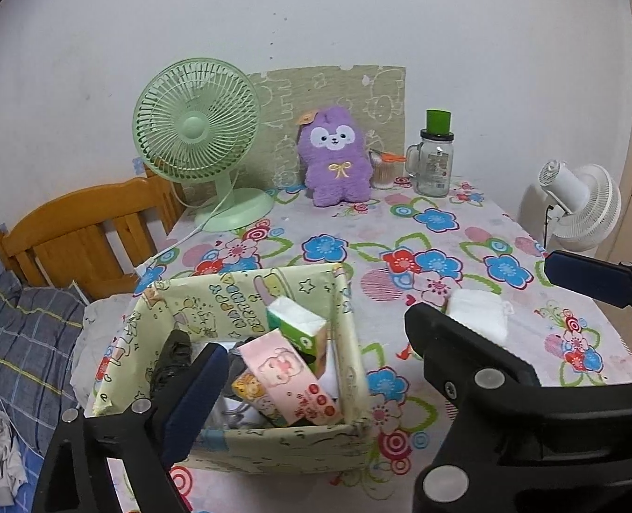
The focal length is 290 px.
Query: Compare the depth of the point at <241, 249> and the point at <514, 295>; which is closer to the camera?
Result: It looks like the point at <514, 295> is nearer.
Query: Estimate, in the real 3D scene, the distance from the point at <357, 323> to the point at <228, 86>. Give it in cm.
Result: My estimate is 39 centimetres.
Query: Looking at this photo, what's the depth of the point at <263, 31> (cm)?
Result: Around 48 centimetres.
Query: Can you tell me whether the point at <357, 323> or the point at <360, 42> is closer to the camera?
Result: The point at <357, 323> is closer to the camera.
